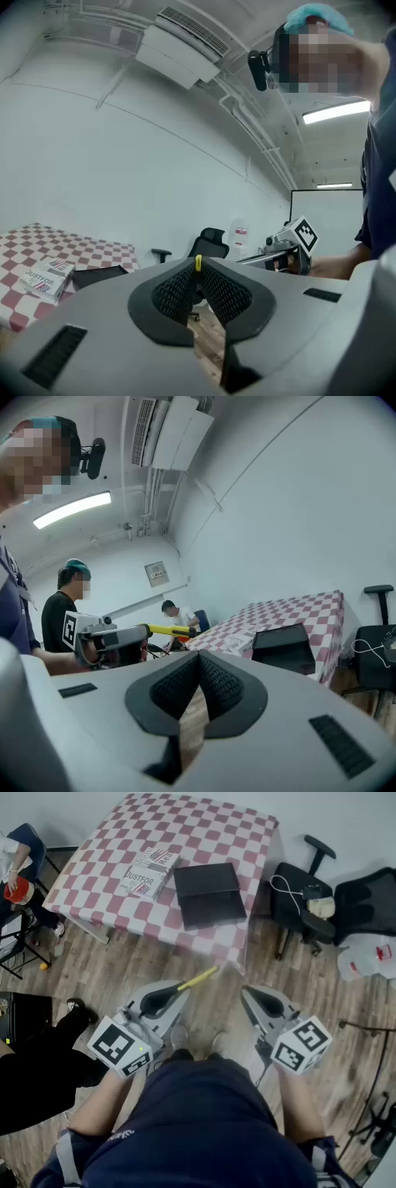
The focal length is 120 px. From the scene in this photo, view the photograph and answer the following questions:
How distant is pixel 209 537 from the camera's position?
171.8 centimetres

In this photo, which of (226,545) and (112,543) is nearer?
(226,545)

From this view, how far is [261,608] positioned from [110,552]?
3.204 m

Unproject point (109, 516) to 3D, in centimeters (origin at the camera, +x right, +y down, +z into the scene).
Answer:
(-180.9, -157.2, 178.0)

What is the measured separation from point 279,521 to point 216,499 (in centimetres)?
91.4

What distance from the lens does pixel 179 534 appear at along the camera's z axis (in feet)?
8.216

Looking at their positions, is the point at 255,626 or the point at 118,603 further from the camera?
the point at 118,603

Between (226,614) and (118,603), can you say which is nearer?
(226,614)

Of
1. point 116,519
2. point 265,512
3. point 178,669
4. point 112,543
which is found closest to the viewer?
point 178,669

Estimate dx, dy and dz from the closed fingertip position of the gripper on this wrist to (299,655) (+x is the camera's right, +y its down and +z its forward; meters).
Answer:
(0.411, 0.197, 0.239)

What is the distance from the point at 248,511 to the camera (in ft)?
3.349

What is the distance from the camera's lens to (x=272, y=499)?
768mm

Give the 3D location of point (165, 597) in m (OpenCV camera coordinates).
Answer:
(-0.778, 0.083, 2.707)

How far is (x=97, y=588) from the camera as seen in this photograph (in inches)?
84.66

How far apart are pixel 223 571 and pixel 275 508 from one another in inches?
43.06

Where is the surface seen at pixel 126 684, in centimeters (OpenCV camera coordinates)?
(-3.7, 4.7, 4.6)

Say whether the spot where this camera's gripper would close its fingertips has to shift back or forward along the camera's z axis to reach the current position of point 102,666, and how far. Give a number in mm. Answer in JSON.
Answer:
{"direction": "forward", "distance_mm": 55}

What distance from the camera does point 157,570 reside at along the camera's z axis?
2.706 m

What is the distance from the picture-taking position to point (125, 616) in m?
2.318

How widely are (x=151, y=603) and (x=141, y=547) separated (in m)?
1.378

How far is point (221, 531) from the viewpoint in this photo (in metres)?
1.458

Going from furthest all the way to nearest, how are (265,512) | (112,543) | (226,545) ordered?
(112,543) → (226,545) → (265,512)

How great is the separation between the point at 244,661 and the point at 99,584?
3077 millimetres

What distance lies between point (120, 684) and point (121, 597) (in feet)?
9.222

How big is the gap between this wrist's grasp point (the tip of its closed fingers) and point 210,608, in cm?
242.3

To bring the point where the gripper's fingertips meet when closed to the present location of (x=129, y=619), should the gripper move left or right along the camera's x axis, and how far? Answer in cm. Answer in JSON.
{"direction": "left", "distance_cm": 150.1}

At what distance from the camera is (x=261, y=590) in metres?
1.267
